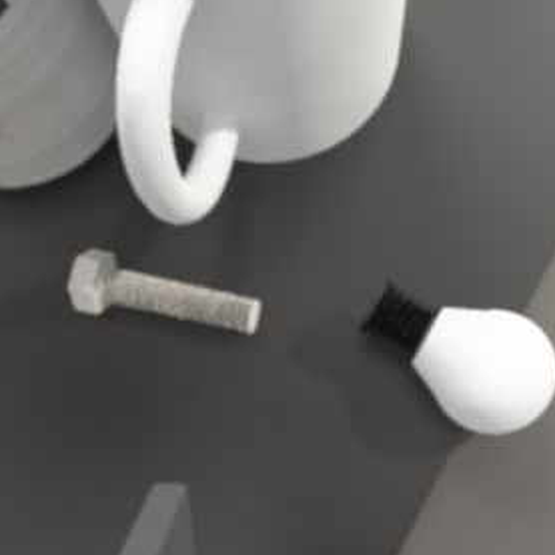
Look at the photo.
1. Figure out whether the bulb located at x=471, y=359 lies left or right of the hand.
Right for the bulb located at x=471, y=359.
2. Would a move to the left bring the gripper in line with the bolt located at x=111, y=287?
Yep
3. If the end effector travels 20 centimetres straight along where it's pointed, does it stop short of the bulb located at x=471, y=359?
Nope
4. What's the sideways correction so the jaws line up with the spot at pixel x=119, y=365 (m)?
0.083 metres left to line up with the spot at pixel x=119, y=365.
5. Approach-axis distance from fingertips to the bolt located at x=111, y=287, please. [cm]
Around 10.7 centimetres to go.
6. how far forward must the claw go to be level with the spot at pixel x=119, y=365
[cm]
Approx. 10.6 centimetres.
